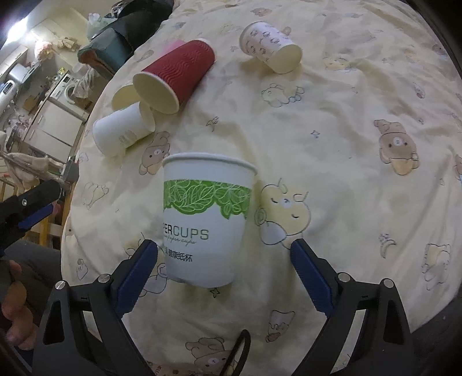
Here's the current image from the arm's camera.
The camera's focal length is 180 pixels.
true width of the upright green cup at [206, 220]: 5.5 cm.
